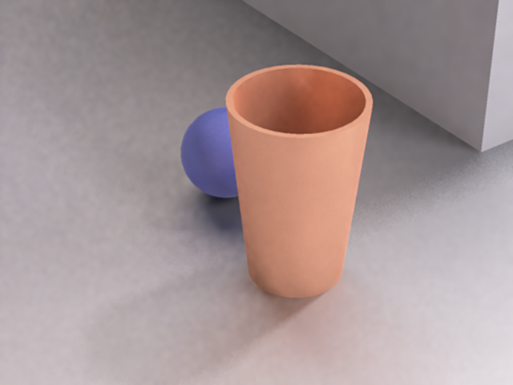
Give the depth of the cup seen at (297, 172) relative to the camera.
557 millimetres
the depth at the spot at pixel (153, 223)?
657 millimetres
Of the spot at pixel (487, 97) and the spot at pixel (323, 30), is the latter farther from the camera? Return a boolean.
true
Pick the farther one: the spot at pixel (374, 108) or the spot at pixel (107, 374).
the spot at pixel (374, 108)
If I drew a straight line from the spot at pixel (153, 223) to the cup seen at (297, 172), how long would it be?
125 millimetres
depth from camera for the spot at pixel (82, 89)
774 millimetres
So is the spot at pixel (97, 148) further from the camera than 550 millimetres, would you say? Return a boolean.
true
